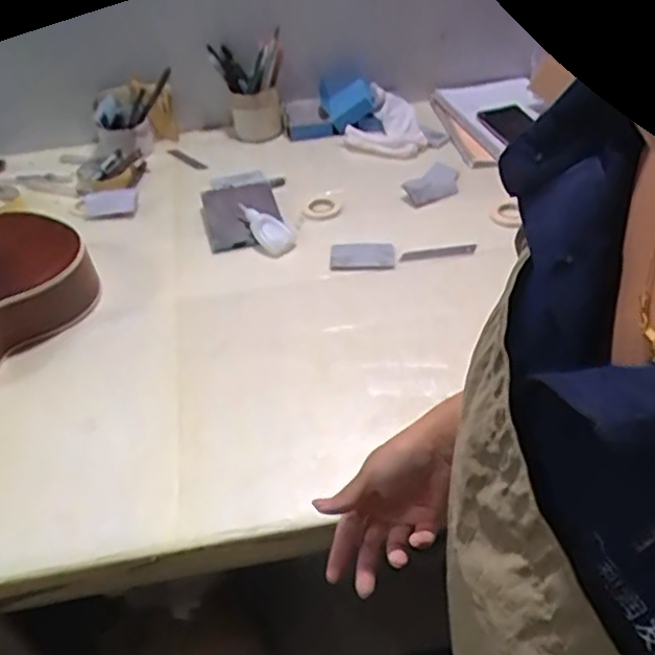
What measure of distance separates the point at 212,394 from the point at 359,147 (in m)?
0.503

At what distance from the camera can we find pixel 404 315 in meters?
0.769

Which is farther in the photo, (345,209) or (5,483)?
(345,209)

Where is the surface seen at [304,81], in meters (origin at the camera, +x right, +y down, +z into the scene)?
(-0.036, -0.373, 1.027)

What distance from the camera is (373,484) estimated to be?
51.9 cm

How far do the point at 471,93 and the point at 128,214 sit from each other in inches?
22.60

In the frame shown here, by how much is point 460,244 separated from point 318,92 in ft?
1.243

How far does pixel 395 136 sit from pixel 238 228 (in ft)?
1.060

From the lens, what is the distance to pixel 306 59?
40.00 inches

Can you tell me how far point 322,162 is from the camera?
3.291ft

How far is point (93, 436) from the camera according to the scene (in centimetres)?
67.6

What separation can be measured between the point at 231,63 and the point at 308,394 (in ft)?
1.896

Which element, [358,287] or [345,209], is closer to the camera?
[358,287]

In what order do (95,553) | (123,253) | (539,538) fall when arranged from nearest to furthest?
(539,538)
(95,553)
(123,253)

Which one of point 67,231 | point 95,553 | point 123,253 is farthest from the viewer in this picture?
point 123,253

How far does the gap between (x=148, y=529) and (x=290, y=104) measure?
68.2 cm

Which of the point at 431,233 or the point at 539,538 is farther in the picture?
the point at 431,233

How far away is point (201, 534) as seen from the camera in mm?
585

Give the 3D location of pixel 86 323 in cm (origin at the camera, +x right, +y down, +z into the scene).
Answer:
(-27.5, -0.4, 77.1)

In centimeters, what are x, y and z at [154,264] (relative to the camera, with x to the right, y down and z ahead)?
(-21.5, -7.9, 84.4)

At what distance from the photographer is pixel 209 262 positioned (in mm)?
845

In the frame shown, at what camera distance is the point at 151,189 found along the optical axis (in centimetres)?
94.7

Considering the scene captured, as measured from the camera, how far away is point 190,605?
936 mm
